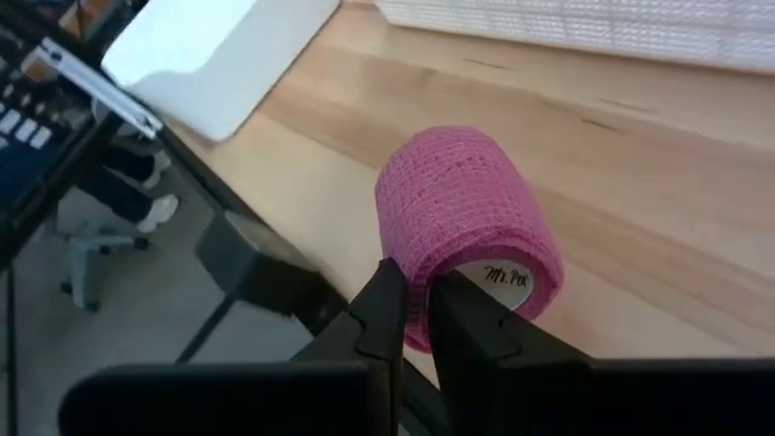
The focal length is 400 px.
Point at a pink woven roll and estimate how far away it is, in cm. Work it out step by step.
Position in the image: (458, 213)
Endpoints: (384, 254), (535, 206)
Apparent size = sqrt((535 - 384)^2 + (254 - 206)^2) = 158 px
Physical size ≈ 4.1 cm
Distance = focal length * physical size / apparent size = 400 * 4.1 / 158 = 10.4 cm
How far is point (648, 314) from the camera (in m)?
0.14
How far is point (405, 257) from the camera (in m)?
0.10
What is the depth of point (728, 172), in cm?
14.4
